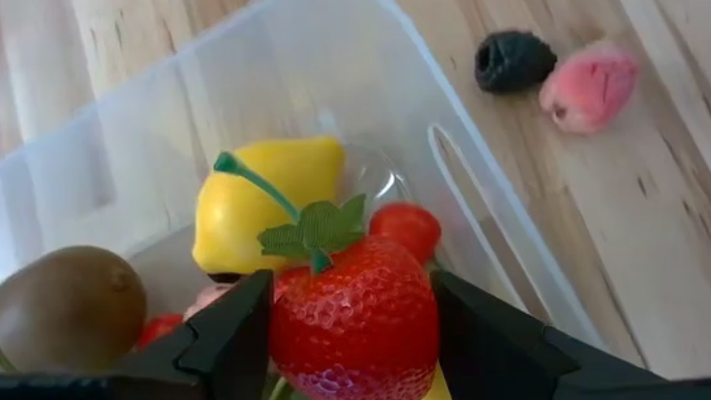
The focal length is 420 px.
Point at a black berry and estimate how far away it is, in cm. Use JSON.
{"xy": [515, 59], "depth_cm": 14.3}
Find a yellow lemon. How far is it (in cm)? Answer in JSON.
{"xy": [259, 202], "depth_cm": 12.7}
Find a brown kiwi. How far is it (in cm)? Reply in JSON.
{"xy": [64, 306], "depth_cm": 13.4}
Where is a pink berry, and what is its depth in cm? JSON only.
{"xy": [589, 85], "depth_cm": 14.0}
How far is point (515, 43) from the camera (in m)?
0.142
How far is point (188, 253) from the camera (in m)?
0.170
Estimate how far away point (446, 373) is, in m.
0.093
